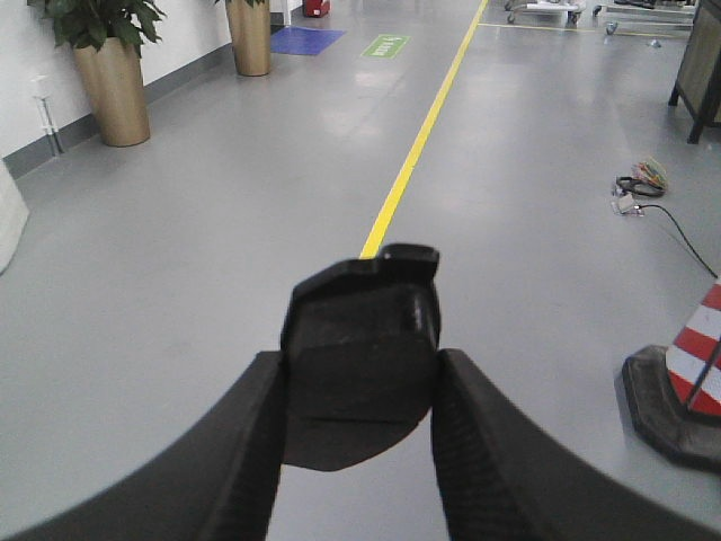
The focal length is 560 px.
### What's the minimum gripper opening that fits around the brass-coloured planter near (110, 73)? Roughly is fine.
Around 0.3 meters, I'd say.

### Find the distance between the leafy plant near (83, 23) and the camera. Roughly is fine.
Approximately 2.5 meters.

### Determine the length of the brass-coloured planter near (110, 73). Roughly is fine.
Around 0.5 meters long.

### Please tell me the depth of the brass-coloured planter near (110, 73) as seen from the camera. Roughly is fine.
It's roughly 2.7 meters from the lens.

